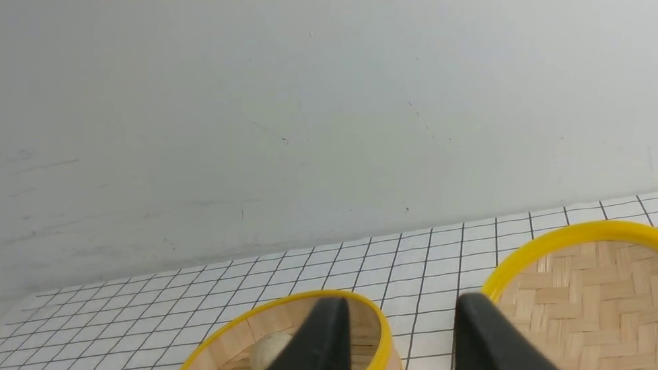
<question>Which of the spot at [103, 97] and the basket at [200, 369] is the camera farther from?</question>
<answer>spot at [103, 97]</answer>
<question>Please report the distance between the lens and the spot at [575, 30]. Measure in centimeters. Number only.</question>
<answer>73.7</answer>
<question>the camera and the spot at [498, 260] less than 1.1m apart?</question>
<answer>Yep</answer>
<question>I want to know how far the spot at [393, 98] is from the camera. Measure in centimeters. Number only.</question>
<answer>83.9</answer>
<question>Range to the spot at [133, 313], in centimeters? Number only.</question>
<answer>97.5</answer>
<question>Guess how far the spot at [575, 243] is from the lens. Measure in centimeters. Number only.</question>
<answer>62.6</answer>
